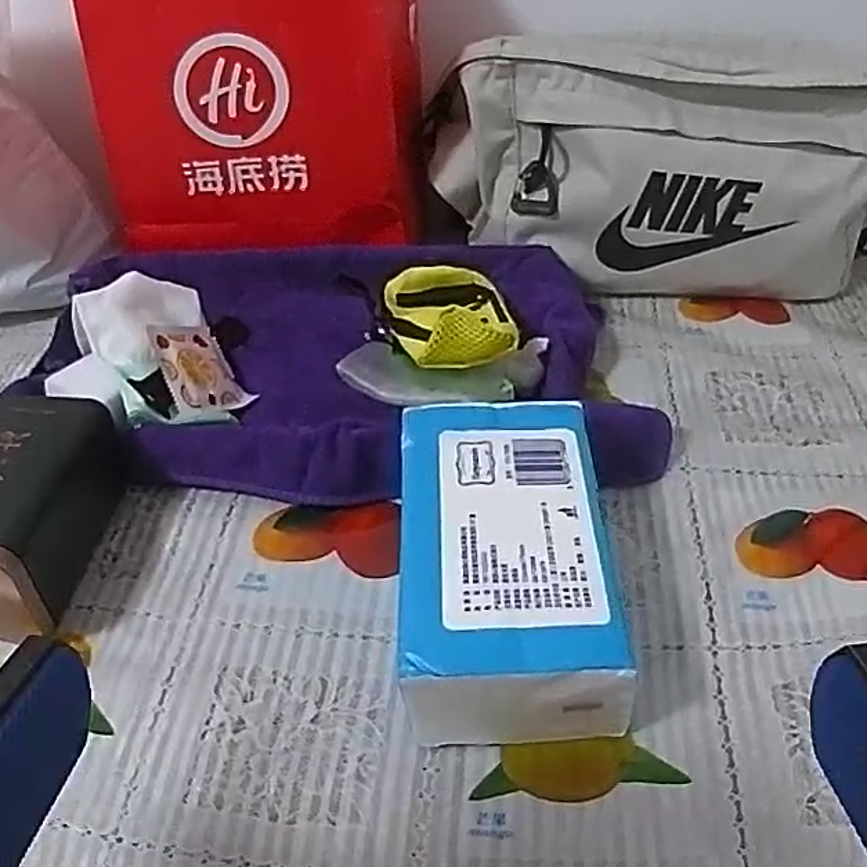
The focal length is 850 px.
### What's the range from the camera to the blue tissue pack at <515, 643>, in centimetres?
30.5 centimetres.

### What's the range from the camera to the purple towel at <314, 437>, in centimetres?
43.3 centimetres.

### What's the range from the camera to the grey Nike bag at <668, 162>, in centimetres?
55.1 centimetres.

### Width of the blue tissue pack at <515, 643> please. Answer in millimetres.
85 millimetres.

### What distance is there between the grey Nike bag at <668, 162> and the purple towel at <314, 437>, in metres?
0.307 metres.

